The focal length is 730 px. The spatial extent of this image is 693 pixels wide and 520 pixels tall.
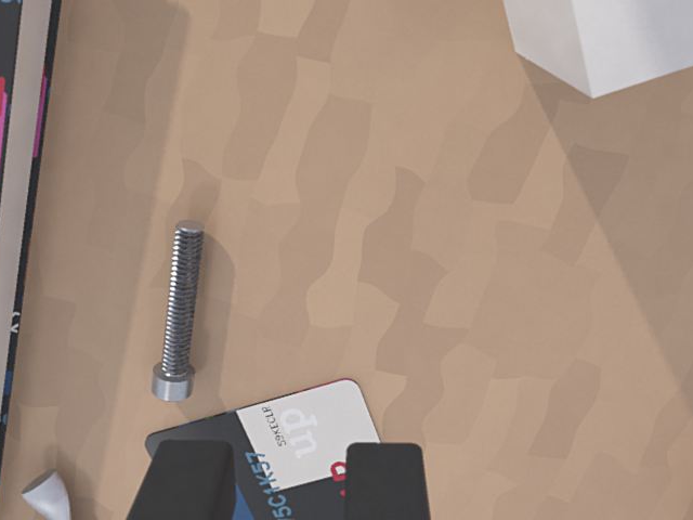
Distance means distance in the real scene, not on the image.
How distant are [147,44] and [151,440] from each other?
91 mm

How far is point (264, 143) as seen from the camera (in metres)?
0.147

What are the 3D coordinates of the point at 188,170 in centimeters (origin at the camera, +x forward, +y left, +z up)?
(14.9, 3.2, 1.8)

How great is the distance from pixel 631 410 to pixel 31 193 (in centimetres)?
14.1

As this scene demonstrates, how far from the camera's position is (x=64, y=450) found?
177 mm

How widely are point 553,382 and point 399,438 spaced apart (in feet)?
0.126

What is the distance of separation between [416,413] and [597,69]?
0.100 m

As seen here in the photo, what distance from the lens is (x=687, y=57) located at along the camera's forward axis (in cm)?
9.3

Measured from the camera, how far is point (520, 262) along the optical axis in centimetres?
15.7

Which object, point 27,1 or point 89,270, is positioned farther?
point 89,270

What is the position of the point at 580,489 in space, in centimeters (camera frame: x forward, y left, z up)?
(18.0, -5.7, -5.6)

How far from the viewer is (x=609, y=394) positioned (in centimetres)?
16.9

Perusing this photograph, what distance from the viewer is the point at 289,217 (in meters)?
0.153

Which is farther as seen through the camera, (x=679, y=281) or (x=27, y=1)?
(x=679, y=281)

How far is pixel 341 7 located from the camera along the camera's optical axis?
0.450 ft

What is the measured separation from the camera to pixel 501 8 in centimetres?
13.7

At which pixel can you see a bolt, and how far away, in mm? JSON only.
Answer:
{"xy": [180, 315], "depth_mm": 154}

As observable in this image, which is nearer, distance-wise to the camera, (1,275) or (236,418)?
(1,275)
